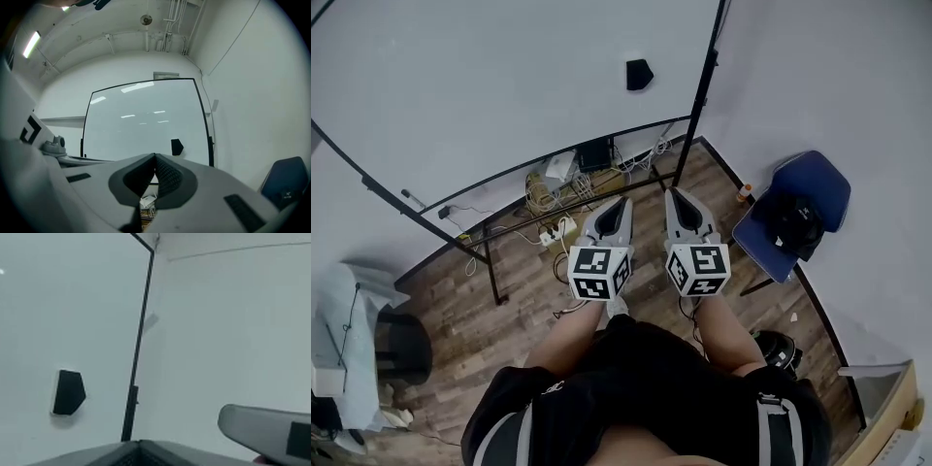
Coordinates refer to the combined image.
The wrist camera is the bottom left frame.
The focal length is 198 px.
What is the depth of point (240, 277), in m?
1.20
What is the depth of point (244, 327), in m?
1.12
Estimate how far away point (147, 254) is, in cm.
78.0
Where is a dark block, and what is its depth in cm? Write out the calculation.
Location: (67, 392)
Opposite edges: (66, 415), (73, 372)
Apparent span = sqrt((73 - 66)^2 + (415 - 372)^2) = 44 px
Actual span ≈ 10.9 cm
Depth = focal length * actual span / apparent span = 198 * 10.9 / 44 = 49.1 cm
